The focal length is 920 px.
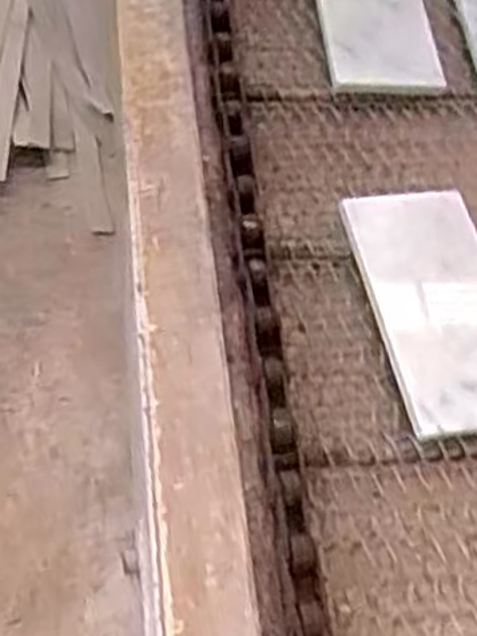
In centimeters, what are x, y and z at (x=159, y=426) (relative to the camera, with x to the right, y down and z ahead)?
(-4.3, 5.9, 50.6)

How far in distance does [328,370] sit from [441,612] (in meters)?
0.140

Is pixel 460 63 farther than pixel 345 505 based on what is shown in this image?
Yes

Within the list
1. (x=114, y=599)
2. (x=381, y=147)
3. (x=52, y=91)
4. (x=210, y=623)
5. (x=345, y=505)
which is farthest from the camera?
(x=52, y=91)

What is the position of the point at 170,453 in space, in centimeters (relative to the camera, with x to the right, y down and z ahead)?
(-3.7, 7.1, 49.8)

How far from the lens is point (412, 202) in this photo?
59.3 cm

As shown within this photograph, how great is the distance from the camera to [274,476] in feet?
1.656

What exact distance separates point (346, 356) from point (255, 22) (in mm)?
287

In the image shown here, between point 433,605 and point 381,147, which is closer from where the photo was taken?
point 433,605

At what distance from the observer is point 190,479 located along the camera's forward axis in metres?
0.495

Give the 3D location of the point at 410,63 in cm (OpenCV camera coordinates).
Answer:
(12.2, -18.1, 65.5)

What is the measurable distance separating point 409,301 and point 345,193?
0.089m

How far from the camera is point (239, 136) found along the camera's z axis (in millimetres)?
611

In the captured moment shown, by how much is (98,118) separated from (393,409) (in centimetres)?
133.5

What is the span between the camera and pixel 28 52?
69.19 inches

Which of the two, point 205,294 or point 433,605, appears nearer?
point 433,605

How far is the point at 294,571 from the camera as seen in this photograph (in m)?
0.479

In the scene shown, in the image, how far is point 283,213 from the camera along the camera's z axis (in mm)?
603

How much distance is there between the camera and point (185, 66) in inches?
25.77

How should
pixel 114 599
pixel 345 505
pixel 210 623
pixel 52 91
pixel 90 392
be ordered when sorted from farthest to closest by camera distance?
pixel 52 91 > pixel 90 392 > pixel 114 599 > pixel 345 505 > pixel 210 623

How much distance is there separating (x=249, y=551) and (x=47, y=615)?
0.848m

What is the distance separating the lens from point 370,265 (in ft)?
1.887

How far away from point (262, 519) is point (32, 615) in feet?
2.787
